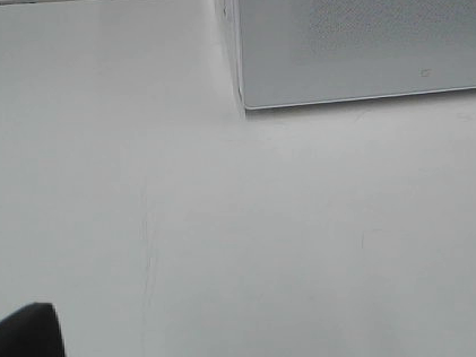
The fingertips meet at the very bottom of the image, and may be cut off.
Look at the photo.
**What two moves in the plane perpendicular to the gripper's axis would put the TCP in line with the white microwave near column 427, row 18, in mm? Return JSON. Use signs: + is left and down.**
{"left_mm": -124, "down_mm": -45}

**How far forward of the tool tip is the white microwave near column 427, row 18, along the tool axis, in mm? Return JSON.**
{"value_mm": 399}

